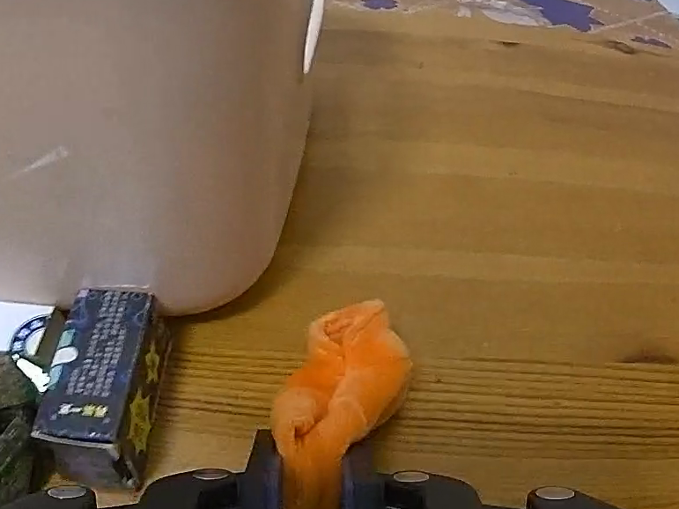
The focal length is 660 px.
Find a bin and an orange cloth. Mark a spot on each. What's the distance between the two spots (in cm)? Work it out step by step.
Bin: at (9, 102), depth ≈ 13.5 cm
Orange cloth: at (339, 402), depth ≈ 14.0 cm
Difference across the image ≈ 10.1 cm
Depth difference = 14.0 − 13.5 = 0.5 cm
Total distance = √(difference across the image² + depth difference²) = √(10.1² + 0.5²) = 10.1 cm
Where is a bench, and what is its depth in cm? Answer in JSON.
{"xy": [581, 296], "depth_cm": 21.9}
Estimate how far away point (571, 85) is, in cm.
33.1
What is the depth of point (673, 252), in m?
0.24
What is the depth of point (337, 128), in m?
0.29
